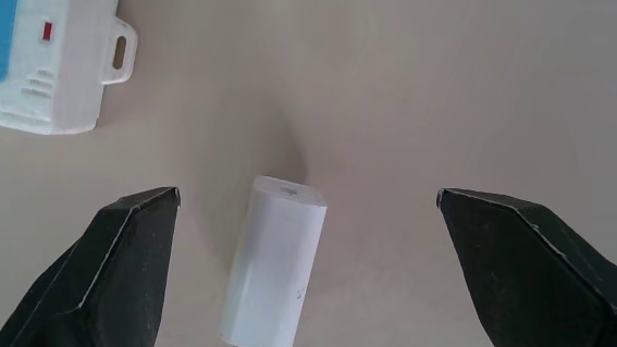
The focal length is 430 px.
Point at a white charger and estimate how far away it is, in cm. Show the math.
Position in the image: (273, 261)
Edges: (233, 264), (307, 282)
Apparent span = √((307 - 233)² + (282 - 264)²) = 76 px
True span ≈ 2.5 cm
Distance = focal length · true span / apparent span = 430 · 2.5 / 76 = 14.1 cm
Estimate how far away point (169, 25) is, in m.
0.159
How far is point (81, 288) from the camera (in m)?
0.061
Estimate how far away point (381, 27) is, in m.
0.164
